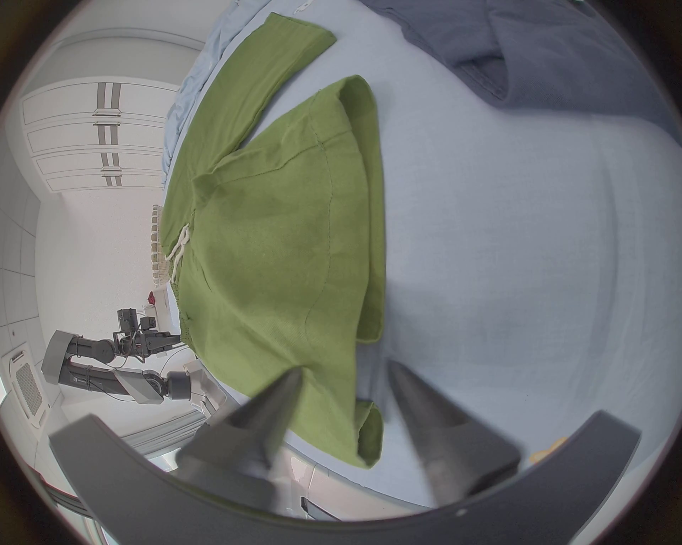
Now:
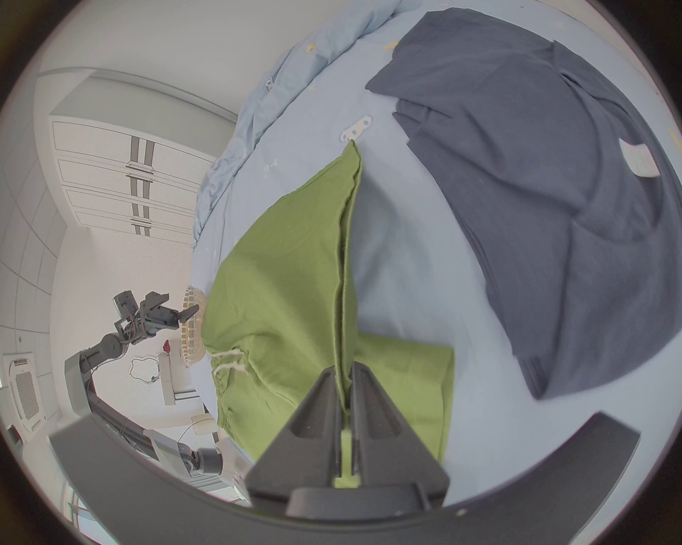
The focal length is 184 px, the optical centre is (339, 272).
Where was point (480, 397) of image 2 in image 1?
[422, 129]
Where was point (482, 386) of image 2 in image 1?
[421, 115]
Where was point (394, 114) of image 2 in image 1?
out of view
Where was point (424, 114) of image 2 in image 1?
out of view
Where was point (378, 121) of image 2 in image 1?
out of view
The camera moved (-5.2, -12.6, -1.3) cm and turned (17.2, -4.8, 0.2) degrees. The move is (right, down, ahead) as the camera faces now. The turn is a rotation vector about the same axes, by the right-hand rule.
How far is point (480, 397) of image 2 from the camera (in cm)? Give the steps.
Same point in image 1: (422, 129)
Lens distortion: too large to triangulate
Depth: about 9.0 cm
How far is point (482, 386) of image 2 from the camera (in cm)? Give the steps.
Same point in image 1: (421, 115)
Lens distortion: too large to triangulate
Depth: about 9.1 cm
